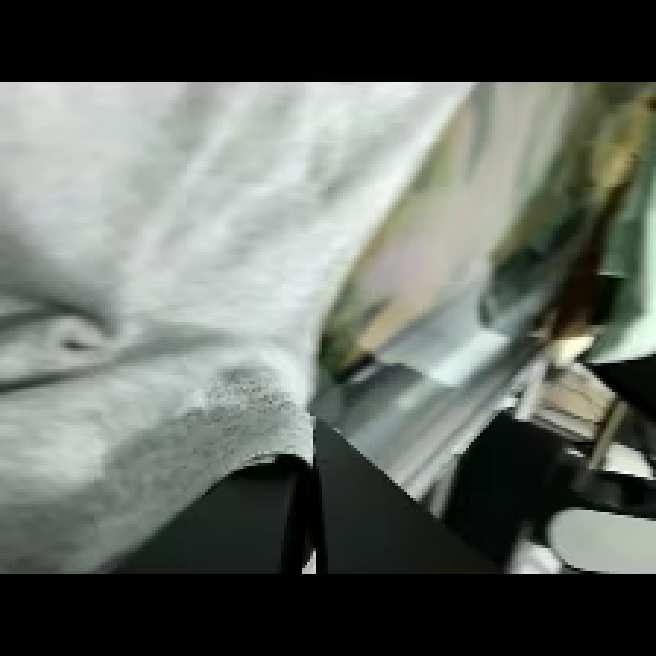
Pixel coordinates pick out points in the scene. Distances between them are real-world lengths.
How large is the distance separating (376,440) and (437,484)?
0.14 meters

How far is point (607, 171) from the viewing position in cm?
64.7

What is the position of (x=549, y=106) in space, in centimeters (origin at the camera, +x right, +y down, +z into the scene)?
(15.4, -14.7, 44.4)

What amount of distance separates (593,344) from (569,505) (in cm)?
24.7

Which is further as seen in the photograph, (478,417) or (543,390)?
(543,390)

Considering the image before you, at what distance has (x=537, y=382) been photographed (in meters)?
0.78

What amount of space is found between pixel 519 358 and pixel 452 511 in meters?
0.18

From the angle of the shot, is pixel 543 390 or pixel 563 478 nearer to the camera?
pixel 563 478

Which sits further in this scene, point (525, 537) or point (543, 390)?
point (543, 390)

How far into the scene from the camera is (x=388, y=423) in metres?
0.46

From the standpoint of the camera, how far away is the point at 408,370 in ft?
1.48

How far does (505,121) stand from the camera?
0.40m

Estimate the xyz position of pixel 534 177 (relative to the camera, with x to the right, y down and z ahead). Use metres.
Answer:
(0.158, -0.112, 0.484)

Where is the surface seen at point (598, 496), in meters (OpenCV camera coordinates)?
(0.234, 0.126, 0.561)

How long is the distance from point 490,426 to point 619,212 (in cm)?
24.1

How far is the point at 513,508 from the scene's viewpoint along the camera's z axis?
1.900ft

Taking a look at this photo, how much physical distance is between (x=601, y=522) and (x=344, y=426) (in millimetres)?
277

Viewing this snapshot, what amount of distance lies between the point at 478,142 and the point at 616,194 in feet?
1.12

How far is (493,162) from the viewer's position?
40.9 cm

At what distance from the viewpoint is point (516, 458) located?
584mm

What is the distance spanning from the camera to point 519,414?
77.6 cm
